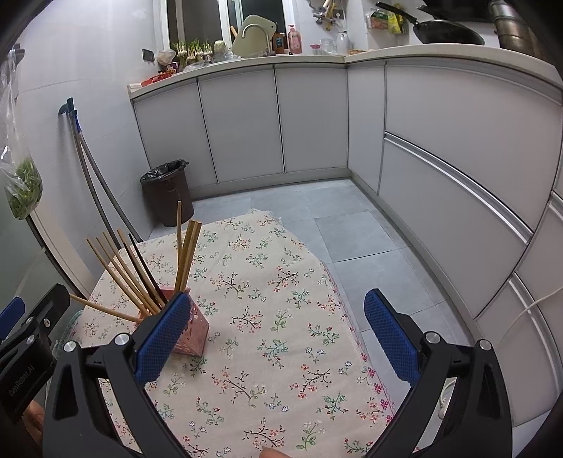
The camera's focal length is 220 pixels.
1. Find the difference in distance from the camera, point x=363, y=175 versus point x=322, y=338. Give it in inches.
31.4 in
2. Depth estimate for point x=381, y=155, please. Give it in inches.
34.0 in
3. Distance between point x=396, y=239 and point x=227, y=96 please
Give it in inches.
43.0 in
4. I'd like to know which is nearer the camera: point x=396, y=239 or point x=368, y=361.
Point x=368, y=361
